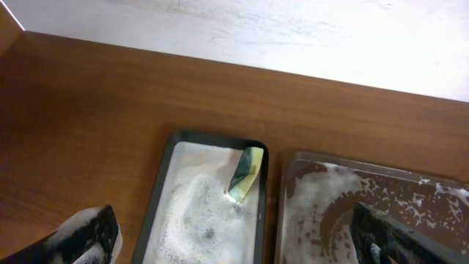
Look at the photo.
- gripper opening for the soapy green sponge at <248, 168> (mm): 36
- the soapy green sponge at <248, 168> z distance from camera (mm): 410
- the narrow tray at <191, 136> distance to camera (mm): 463
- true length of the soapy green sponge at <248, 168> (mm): 97
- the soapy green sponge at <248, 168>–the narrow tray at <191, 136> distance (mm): 131
